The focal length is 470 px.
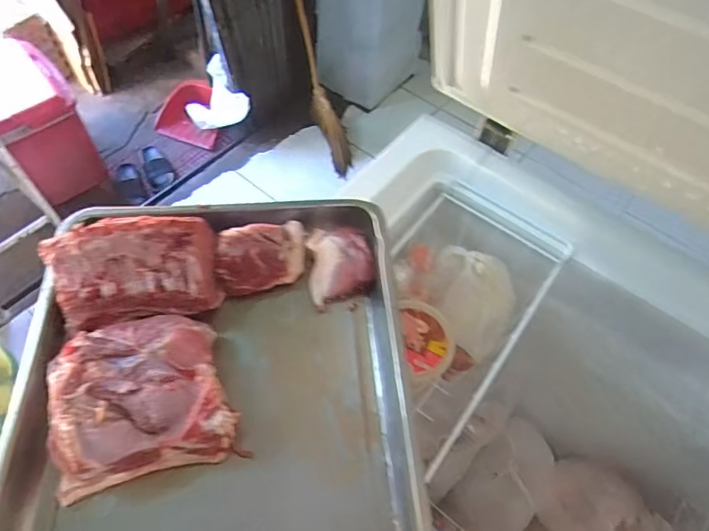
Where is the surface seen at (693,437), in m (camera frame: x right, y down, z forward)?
(0.522, 0.267, 0.749)

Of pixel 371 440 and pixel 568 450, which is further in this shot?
pixel 568 450

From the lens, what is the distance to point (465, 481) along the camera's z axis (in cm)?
91.6

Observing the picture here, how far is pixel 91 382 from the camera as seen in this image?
44.5 cm

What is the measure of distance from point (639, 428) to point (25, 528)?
88.4 centimetres

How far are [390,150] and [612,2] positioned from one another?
0.413 m

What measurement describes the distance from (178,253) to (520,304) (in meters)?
0.490

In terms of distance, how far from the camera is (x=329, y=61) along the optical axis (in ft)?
6.228

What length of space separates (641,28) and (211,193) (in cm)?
138.9

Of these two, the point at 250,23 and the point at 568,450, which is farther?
the point at 250,23

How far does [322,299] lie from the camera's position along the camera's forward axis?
22.02 inches

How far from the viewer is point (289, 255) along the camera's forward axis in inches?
22.35

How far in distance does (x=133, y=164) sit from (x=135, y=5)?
69.5 centimetres

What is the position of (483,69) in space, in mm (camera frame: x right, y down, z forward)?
(148, -228, 552)

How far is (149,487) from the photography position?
45.4cm

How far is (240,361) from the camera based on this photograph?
0.532 meters

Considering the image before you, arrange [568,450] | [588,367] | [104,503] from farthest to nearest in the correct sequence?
[568,450] → [588,367] → [104,503]

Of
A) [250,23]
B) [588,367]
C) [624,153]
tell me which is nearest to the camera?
[624,153]

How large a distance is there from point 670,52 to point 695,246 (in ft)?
0.912

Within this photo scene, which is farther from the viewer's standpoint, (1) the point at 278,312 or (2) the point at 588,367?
(2) the point at 588,367

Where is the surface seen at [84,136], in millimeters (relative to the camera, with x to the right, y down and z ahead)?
(-915, -434, 1559)

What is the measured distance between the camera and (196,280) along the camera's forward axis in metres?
0.515

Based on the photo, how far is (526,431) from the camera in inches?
37.58
